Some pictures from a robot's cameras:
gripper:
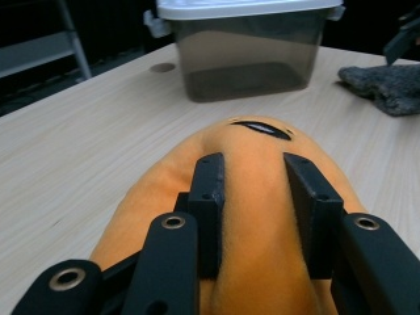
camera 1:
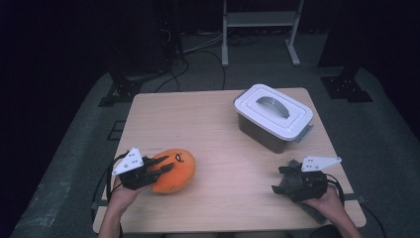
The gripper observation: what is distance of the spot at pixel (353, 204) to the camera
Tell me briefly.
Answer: Around 10.3 cm.
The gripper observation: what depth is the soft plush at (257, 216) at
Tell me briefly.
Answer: 8.5 cm from the camera.
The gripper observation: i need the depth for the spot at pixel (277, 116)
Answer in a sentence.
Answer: It's 38.7 cm away.
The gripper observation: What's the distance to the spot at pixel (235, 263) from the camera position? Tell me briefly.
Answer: 7.8 cm, roughly.
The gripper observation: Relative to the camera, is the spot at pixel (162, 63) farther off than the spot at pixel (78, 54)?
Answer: no
